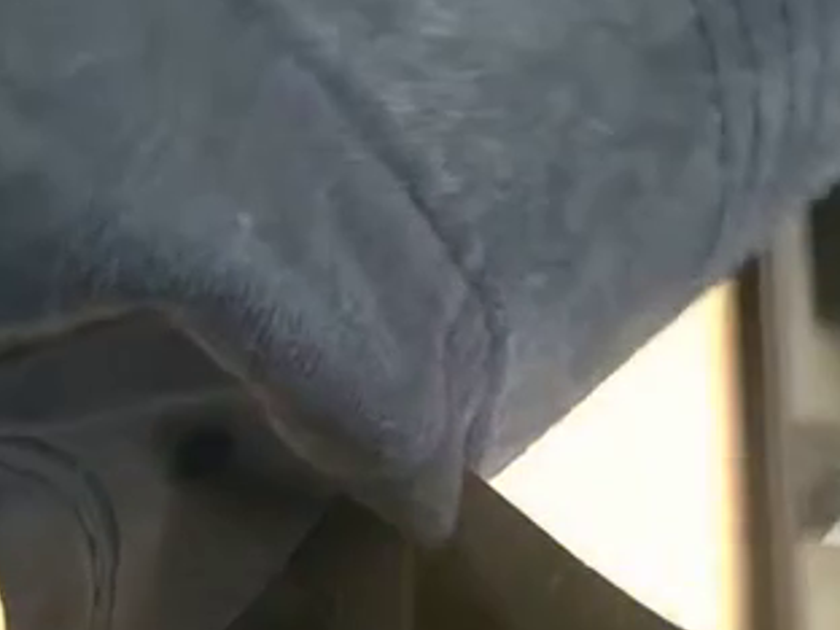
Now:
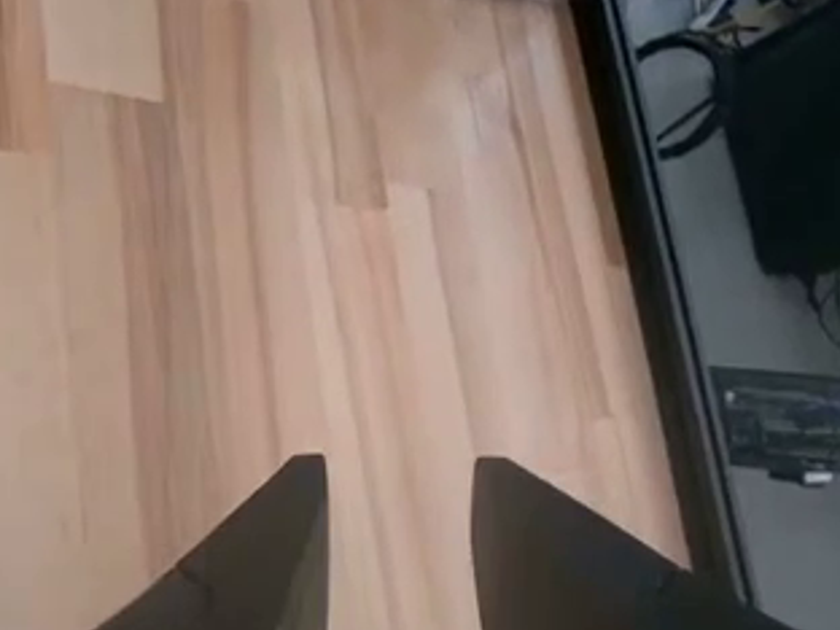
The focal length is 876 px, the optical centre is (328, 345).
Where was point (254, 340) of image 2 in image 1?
hidden
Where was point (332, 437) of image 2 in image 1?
hidden
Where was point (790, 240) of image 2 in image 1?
out of view
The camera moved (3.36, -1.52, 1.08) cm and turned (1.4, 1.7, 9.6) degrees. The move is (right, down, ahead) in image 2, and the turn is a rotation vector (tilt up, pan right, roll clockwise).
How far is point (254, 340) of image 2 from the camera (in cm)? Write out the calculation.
Same point in image 1: hidden, so can't triangulate
Depth ≈ 30.8 cm
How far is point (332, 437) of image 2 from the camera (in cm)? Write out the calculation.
Same point in image 1: hidden, so can't triangulate
Depth ≈ 31.7 cm
